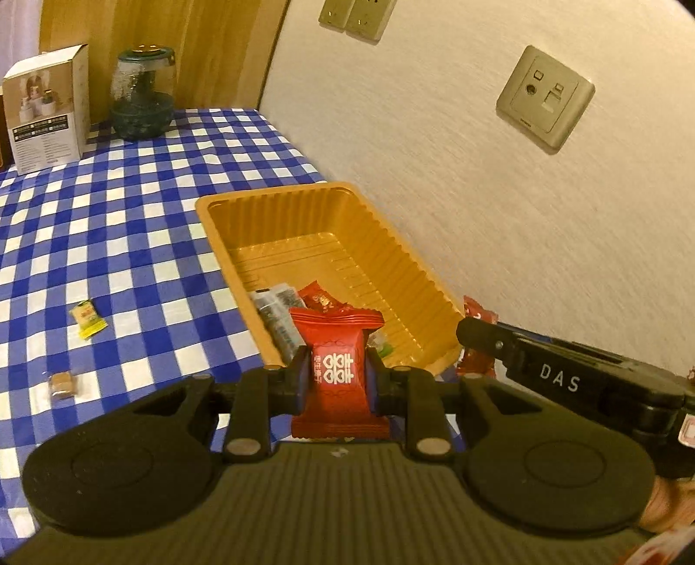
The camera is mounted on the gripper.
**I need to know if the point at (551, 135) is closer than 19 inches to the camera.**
Yep.

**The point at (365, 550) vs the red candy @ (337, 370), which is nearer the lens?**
point at (365, 550)

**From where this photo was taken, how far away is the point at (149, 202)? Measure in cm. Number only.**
38.1

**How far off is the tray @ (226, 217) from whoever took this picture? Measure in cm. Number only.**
34.3

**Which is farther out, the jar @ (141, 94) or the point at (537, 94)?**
jar @ (141, 94)

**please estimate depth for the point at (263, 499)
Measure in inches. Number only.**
1.8

